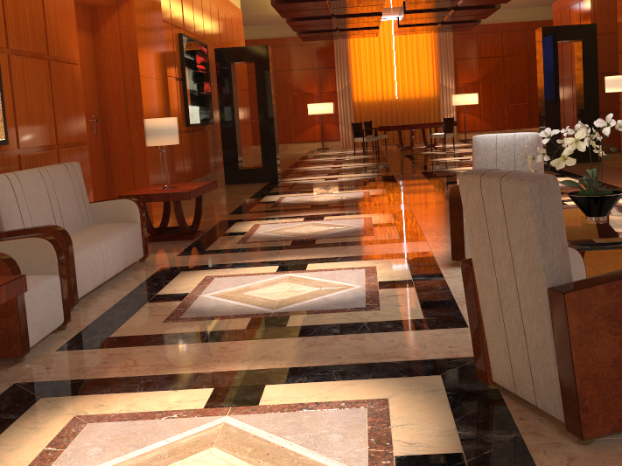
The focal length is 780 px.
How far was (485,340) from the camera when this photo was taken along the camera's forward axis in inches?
127

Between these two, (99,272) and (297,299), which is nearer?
(297,299)

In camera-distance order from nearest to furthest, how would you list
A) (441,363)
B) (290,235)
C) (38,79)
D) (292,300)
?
1. (441,363)
2. (292,300)
3. (38,79)
4. (290,235)

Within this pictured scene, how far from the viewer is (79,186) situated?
6652 millimetres

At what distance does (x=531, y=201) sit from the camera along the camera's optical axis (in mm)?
2625

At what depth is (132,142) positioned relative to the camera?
9.44 m

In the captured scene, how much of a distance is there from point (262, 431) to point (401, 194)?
8.02m

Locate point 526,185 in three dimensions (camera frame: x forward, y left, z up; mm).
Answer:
(2629, -740, 162)

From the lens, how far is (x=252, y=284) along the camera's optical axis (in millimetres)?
5753

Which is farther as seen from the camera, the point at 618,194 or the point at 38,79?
the point at 38,79

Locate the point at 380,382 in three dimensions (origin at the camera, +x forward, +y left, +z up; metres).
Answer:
(3.52, -0.31, -0.67)

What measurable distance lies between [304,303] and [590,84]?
1044 centimetres

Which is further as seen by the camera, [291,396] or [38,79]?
[38,79]

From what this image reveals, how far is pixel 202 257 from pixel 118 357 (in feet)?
9.31

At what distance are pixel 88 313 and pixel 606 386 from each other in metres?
3.59

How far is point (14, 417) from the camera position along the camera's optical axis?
3.47 metres

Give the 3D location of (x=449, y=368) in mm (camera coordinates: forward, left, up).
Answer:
(3629, -646, -631)

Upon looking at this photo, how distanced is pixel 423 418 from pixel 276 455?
616 mm

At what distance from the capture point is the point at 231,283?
5837 millimetres

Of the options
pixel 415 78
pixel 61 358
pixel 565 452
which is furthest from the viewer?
pixel 415 78

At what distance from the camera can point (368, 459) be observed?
2774 millimetres

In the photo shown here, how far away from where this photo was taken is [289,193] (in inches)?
475

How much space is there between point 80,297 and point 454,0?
1185cm
